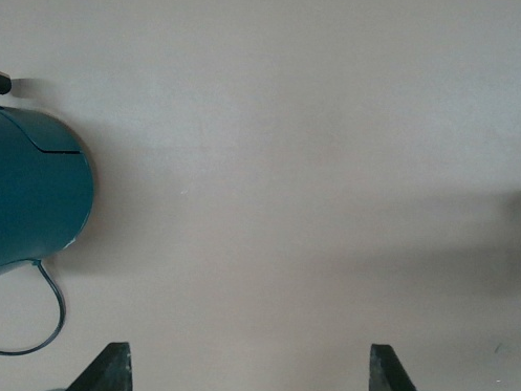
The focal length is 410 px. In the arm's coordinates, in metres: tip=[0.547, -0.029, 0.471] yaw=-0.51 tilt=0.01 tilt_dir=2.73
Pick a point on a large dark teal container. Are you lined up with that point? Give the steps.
Large dark teal container: pixel (15, 180)
Going straight down, the gripper lands at: (272, 230)
Offset right in the picture ≈ -0.274 m
Offset up in the picture ≈ 0.083 m
Picture right, in the arm's axes = (cos(yaw), sin(yaw)) = (cos(-0.51), sin(-0.51)) = (0.873, -0.488)
Picture up, in the arm's axes = (-sin(yaw), cos(yaw)) = (0.488, 0.873)
Move = offset right × picture right + offset up × picture up = -0.274 × (0.873, -0.488) + 0.083 × (0.488, 0.873) = (-0.199, 0.206) m
Goal = tip + move = (0.547, -0.029) + (-0.199, 0.206) = (0.348, 0.177) m
Distance to move = √((-0.199)² + 0.206²) = 0.286 m
Lined up (within 0.02 m)? 0.286 ≥ 0.02, so no
